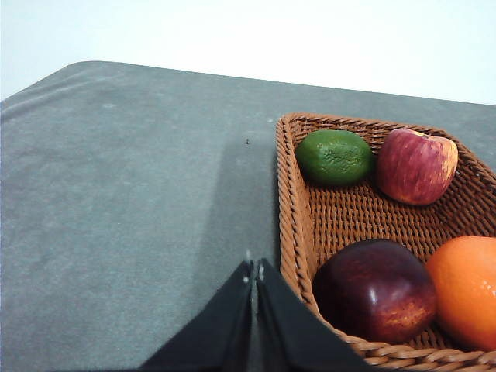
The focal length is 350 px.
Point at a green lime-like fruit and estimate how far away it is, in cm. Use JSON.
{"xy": [335, 157], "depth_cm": 34.1}
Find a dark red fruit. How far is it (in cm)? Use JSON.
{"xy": [376, 289], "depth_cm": 19.0}
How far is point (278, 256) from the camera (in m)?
0.293
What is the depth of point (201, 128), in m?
0.492
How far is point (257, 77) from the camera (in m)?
0.723
